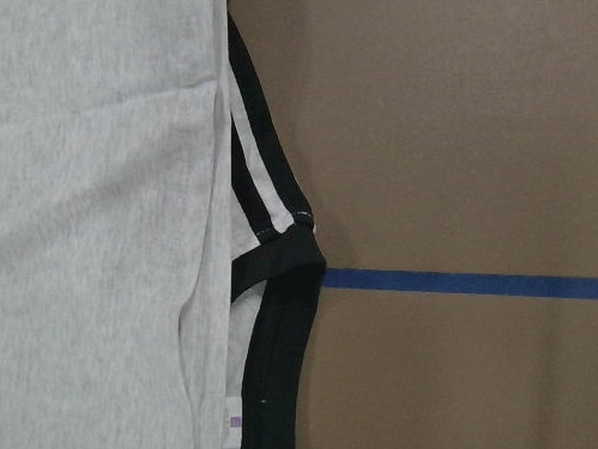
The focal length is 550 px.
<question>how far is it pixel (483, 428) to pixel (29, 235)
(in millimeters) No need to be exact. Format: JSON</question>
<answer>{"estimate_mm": 256}</answer>
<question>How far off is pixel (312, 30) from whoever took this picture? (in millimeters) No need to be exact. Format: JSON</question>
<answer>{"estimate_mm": 292}</answer>
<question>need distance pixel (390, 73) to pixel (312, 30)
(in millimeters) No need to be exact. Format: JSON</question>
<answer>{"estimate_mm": 47}</answer>
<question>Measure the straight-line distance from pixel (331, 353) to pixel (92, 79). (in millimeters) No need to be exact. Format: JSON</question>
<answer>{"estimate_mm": 193}</answer>
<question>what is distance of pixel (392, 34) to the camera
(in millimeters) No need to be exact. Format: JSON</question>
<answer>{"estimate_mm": 285}</answer>
